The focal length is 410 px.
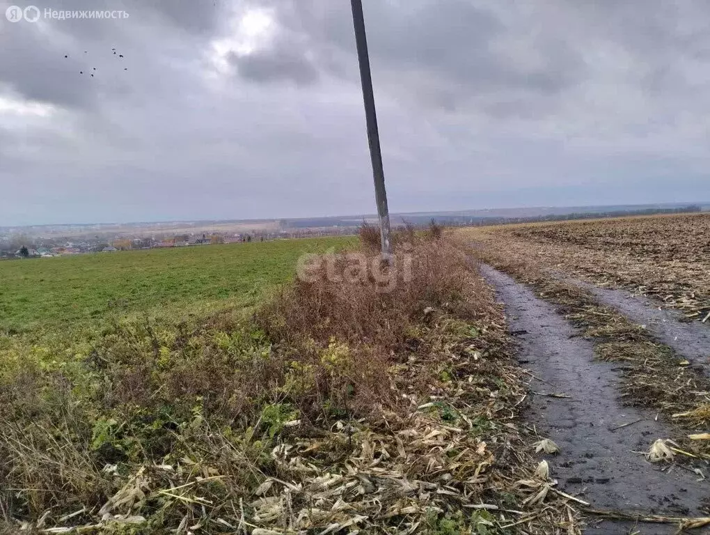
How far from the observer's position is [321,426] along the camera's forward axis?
418 cm

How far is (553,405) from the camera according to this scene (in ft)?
14.8

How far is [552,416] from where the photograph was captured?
168 inches

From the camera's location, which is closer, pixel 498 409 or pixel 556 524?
pixel 556 524

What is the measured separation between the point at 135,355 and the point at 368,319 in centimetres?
390

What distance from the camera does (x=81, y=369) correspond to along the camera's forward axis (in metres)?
6.29

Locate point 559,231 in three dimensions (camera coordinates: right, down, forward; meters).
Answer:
(18.07, -3.17, 36.38)

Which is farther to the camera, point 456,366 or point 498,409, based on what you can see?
point 456,366

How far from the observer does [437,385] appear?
5.04 metres

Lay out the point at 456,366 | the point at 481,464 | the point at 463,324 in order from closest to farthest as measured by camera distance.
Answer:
the point at 481,464 < the point at 456,366 < the point at 463,324

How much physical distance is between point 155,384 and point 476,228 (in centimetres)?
6042

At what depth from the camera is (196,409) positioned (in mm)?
4367

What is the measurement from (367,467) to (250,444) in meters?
1.17

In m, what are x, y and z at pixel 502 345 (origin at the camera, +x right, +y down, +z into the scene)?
(2.34, 1.23, 6.54)

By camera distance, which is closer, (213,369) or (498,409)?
(498,409)

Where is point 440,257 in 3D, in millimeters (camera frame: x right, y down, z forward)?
(2601, -305, 12445)

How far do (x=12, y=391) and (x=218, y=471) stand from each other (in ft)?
11.3

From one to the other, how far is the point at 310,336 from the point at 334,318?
78 cm

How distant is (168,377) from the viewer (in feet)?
16.9

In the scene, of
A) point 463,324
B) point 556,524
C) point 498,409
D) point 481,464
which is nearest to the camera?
point 556,524

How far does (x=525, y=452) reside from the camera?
363 centimetres

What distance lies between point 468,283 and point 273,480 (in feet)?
25.5

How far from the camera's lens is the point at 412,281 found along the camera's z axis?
8.93 metres
